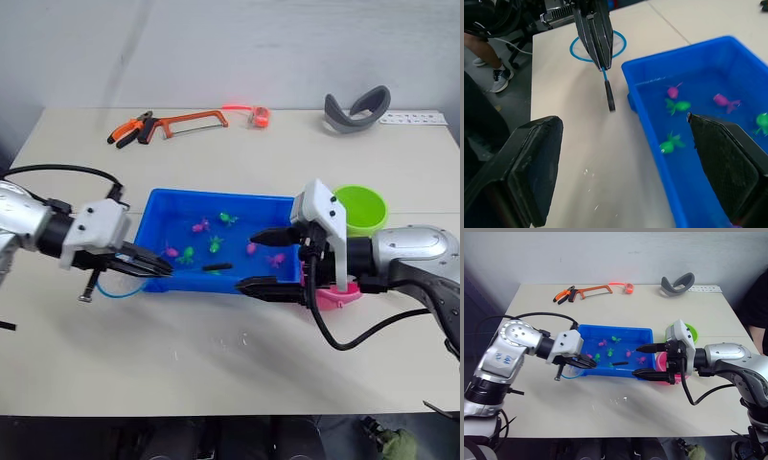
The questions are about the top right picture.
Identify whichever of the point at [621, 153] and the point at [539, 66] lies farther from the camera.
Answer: the point at [539, 66]
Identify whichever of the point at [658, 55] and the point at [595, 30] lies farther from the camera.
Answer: the point at [658, 55]
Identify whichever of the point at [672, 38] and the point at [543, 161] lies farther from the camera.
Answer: the point at [672, 38]
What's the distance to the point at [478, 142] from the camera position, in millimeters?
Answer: about 900 mm
